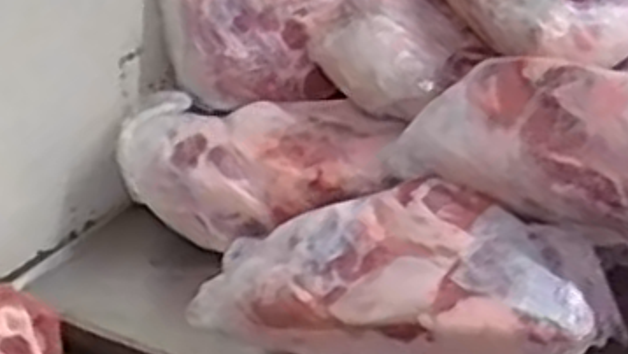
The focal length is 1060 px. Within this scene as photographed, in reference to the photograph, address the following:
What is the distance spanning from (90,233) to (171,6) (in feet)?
0.99

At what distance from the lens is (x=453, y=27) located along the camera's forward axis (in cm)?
127.5

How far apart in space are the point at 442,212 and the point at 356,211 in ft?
0.29

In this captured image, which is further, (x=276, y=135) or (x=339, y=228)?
(x=276, y=135)

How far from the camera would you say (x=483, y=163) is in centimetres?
105.0

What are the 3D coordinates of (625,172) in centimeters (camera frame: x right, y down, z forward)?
(29.0, -0.4, 97.5)

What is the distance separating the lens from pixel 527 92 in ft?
3.49

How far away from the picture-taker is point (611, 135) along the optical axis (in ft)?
3.24

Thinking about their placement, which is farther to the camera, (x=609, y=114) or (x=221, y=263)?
(x=221, y=263)

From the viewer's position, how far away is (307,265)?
1.04 m

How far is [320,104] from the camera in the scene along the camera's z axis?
1296 millimetres

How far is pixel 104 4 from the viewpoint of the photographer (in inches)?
50.66

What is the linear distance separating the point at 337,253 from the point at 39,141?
16.15 inches

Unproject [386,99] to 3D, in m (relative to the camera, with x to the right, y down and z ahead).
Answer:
(0.083, -0.089, 1.212)

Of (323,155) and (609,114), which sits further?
(323,155)

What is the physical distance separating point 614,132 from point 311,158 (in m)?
0.38

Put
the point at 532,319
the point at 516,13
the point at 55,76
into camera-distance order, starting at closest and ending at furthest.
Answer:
the point at 532,319 < the point at 516,13 < the point at 55,76

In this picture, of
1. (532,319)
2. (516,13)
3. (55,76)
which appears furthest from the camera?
(55,76)

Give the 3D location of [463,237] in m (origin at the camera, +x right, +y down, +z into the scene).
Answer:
(0.147, 0.059, 1.036)

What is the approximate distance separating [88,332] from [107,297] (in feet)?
0.26

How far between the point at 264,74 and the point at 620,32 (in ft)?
1.46

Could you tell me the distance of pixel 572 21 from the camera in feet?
3.66

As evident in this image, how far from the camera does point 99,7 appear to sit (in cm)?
128.3
